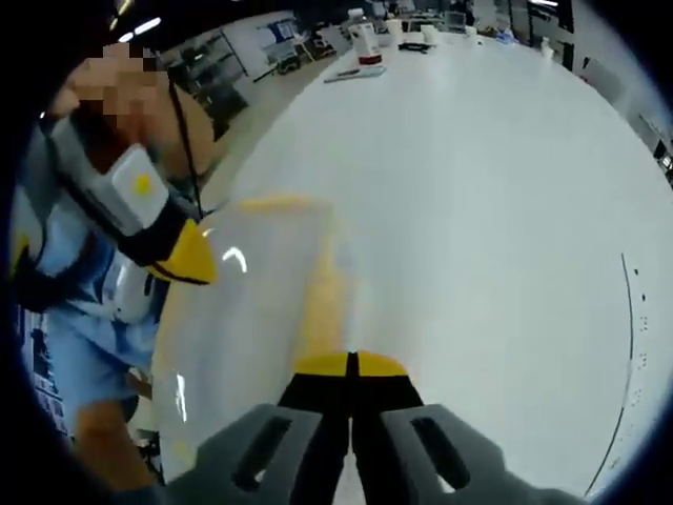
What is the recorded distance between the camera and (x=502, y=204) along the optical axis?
0.17m

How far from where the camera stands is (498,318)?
13.5 cm

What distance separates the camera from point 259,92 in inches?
116.80

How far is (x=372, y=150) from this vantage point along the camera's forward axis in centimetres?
25.8

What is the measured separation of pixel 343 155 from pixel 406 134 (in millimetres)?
91

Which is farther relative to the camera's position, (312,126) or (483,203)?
(312,126)

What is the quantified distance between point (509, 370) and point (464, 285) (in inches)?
3.09

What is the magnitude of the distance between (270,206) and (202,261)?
0.558ft

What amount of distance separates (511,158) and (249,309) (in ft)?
1.12

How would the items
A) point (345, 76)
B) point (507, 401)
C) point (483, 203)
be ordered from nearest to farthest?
point (507, 401) < point (483, 203) < point (345, 76)

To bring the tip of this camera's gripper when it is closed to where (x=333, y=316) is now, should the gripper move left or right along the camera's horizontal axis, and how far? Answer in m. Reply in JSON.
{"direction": "left", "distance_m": 0.023}

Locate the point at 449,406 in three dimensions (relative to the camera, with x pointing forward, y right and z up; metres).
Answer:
(0.117, 0.071, -0.106)

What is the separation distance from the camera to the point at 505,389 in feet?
0.35

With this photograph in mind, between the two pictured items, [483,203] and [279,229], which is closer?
[483,203]

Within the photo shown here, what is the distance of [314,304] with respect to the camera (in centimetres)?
18.4

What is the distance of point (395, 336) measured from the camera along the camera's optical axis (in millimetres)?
154

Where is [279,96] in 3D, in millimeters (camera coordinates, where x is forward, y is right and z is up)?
(2484, -1007, 2310)

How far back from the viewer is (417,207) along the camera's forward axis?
0.655 feet

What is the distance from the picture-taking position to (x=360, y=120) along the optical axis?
1.008 ft

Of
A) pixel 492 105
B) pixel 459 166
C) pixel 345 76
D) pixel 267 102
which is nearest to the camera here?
pixel 459 166

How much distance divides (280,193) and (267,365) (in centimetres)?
20.6

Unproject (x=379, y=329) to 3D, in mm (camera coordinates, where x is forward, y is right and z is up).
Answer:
(159, 23, -56)

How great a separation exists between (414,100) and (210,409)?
527 millimetres

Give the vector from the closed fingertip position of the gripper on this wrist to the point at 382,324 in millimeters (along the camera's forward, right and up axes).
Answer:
(33, 14, 3)

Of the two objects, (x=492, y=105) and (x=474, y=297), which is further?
(x=492, y=105)

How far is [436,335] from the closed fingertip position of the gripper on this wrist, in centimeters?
5.6

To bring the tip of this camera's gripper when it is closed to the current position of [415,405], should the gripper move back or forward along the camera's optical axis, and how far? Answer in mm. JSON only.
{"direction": "back", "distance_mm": 69}
